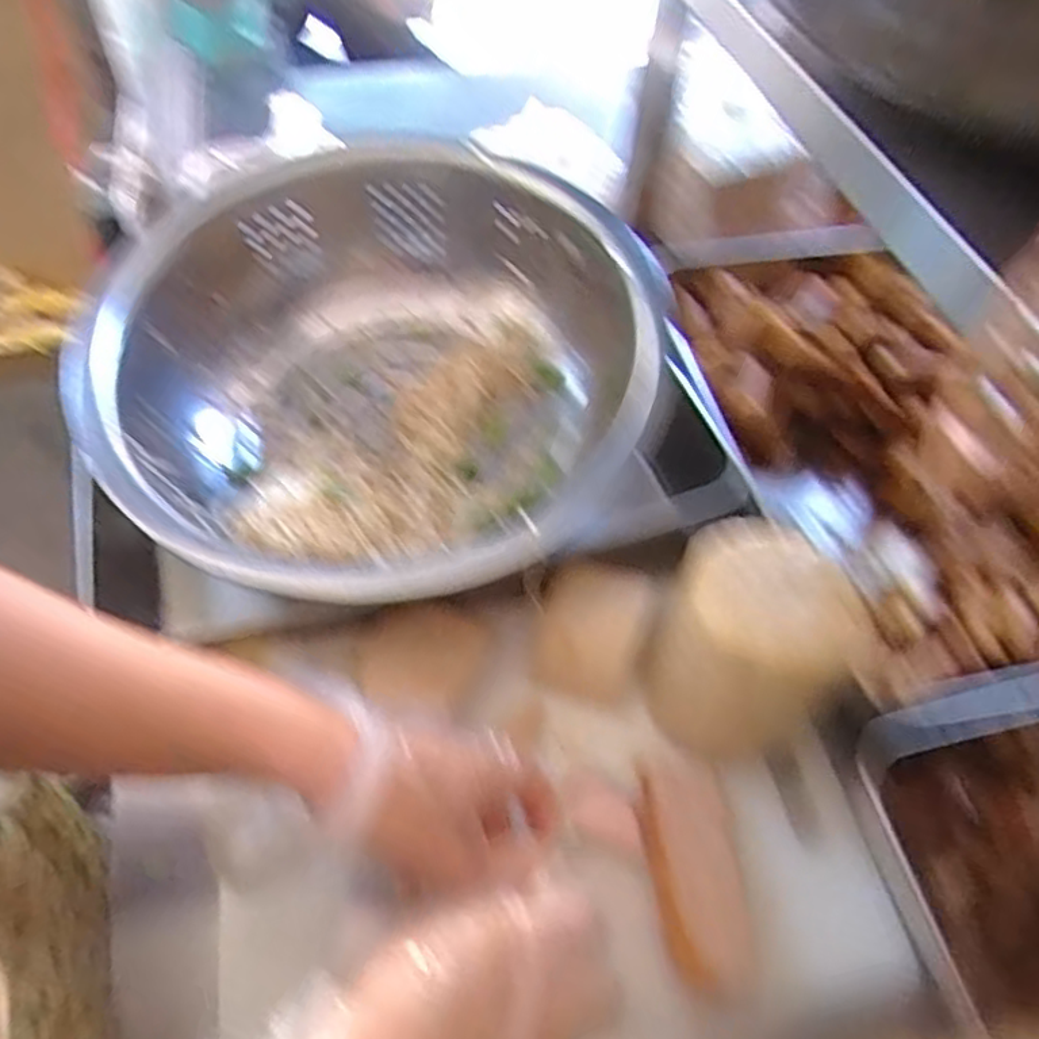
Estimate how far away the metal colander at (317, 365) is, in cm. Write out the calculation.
Edges: (56, 372), (664, 372)
Physical size ≈ 41.9 cm
Size in pixels = 664 - 56 = 608 px
Focal length ≈ 790 px
Depth = focal length * physical size / size in pixels = 790 * 41.9 / 608 = 54.4 cm
